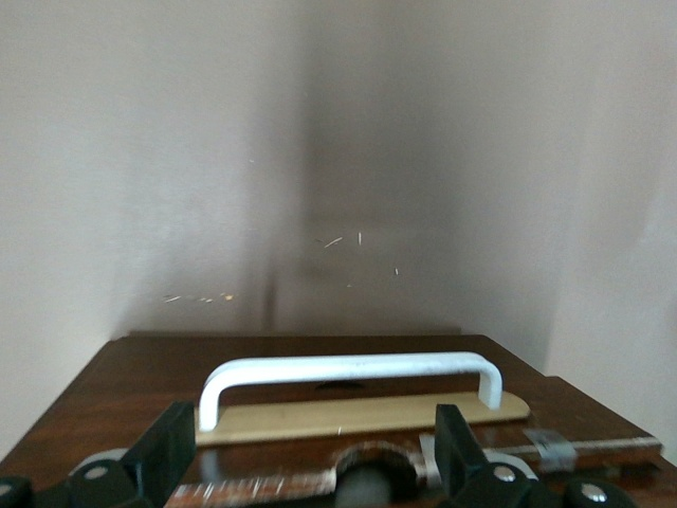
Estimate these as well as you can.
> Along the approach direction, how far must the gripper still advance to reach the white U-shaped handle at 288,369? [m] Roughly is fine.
It's 0.04 m.
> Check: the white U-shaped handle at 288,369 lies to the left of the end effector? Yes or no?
Yes.
